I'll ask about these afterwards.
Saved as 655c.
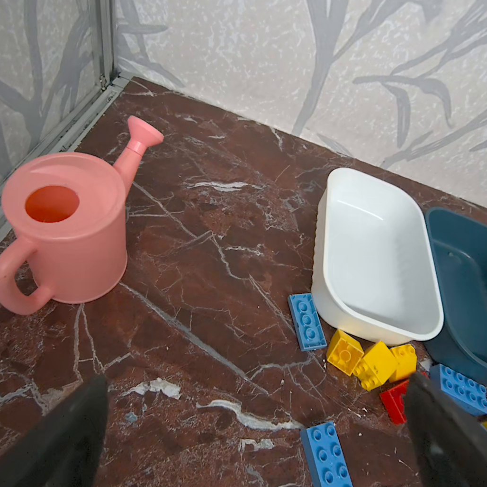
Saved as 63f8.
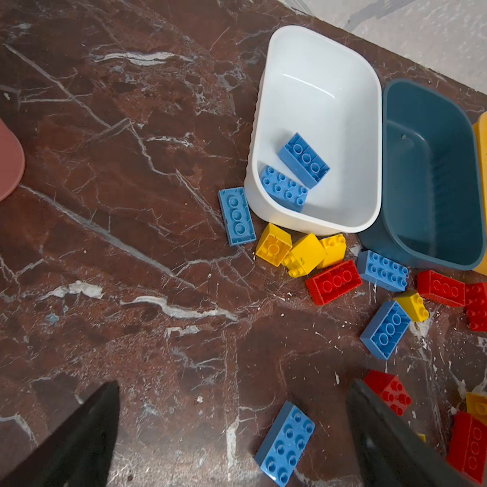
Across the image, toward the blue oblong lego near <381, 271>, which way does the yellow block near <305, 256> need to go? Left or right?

right

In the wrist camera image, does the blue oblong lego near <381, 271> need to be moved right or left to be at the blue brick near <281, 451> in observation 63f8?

left

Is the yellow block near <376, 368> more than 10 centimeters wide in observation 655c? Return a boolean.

false

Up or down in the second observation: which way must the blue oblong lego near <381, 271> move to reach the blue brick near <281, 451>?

down

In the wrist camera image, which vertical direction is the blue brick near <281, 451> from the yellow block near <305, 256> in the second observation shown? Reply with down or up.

down

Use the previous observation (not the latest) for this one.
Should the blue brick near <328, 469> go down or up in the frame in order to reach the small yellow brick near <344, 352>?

up

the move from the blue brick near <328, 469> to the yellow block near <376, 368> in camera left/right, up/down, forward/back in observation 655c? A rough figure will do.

right by 7 centimeters, then up by 6 centimeters, then forward by 6 centimeters

